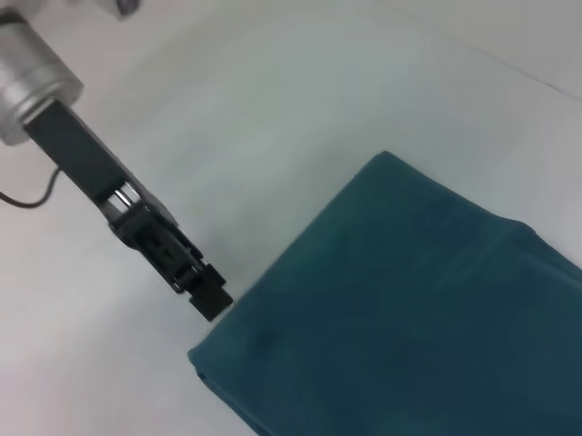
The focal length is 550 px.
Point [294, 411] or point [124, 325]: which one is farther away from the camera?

Point [124, 325].

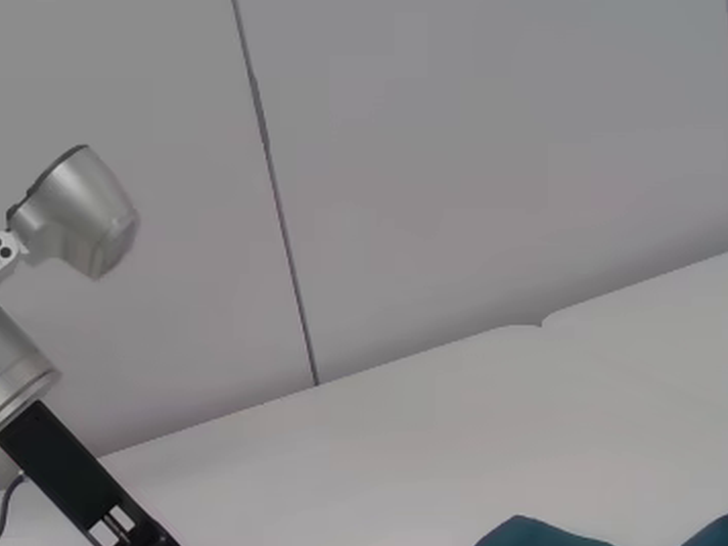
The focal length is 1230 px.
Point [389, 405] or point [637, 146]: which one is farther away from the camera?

Point [637, 146].

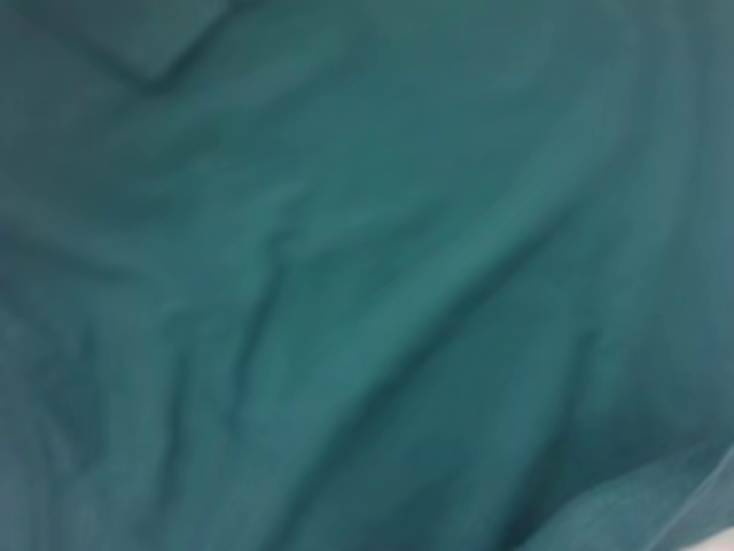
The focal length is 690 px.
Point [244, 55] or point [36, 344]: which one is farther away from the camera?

Point [244, 55].

